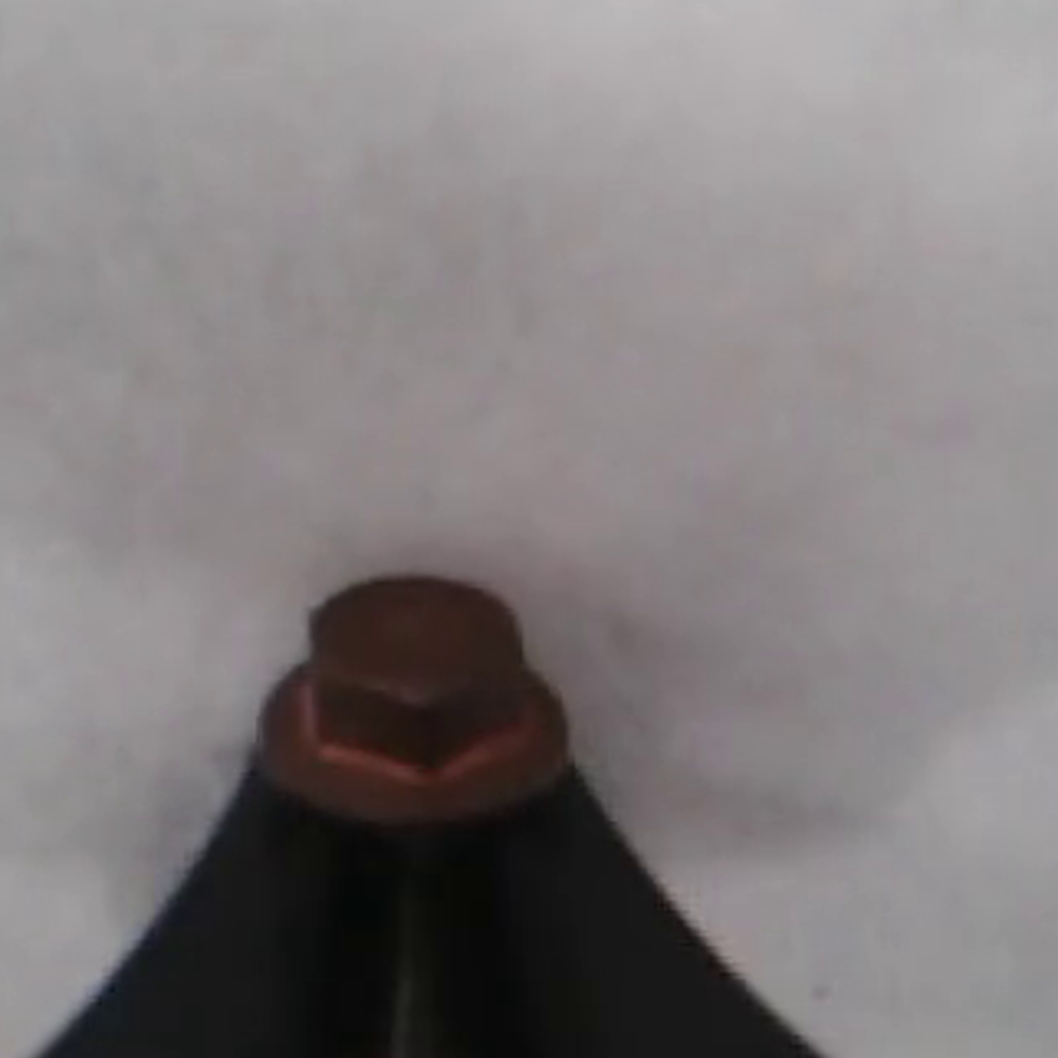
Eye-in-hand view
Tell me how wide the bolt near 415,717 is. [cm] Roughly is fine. Approx. 2cm.
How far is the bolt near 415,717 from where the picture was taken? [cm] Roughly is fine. Approx. 10cm.
